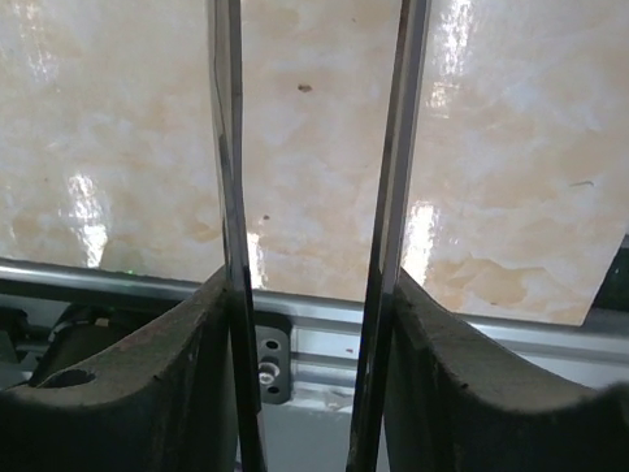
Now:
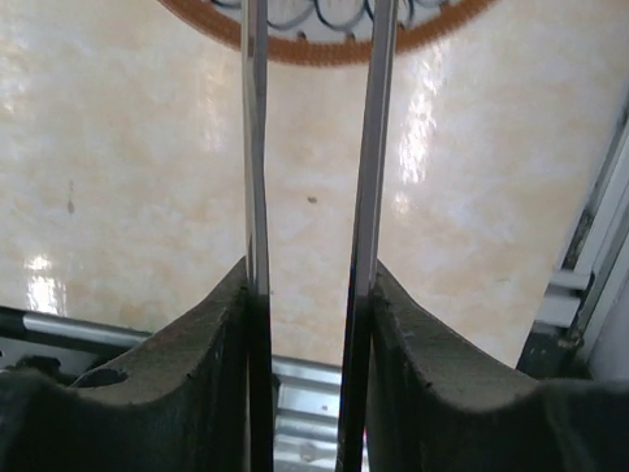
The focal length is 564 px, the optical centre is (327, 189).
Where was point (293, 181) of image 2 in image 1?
[275, 63]
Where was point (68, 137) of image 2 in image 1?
out of view
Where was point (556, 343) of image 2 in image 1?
out of view
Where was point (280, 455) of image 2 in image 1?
[301, 403]
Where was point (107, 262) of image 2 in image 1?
[53, 190]
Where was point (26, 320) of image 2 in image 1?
out of view
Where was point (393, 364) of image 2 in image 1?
on the gripper
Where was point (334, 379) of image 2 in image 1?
[358, 317]
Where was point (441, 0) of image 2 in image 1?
out of view
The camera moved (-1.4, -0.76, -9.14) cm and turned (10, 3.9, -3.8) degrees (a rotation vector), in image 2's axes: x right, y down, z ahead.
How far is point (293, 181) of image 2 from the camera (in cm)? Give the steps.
Same point in image 1: (275, 63)
Lens distortion: small
Corrected for the turn = (275, 63) rotated by (-10, -3.9, 3.8) degrees = (243, 158)
Disparity in x = 243 - 293 = -50 px
Pixels from centre = 243 - 327 = -84 px
Depth = (focal length · move right - pixels from centre · move ahead) / disparity = (564 · (-1.4) - (-84) · (-9.14)) / (-50) = (-789.6 - 767.76) / (-50) = -1557.36 / (-50) = 31.1 cm
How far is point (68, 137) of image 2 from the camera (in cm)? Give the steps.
Same point in image 1: out of view, so can't triangulate
Depth ≈ 30.9 cm
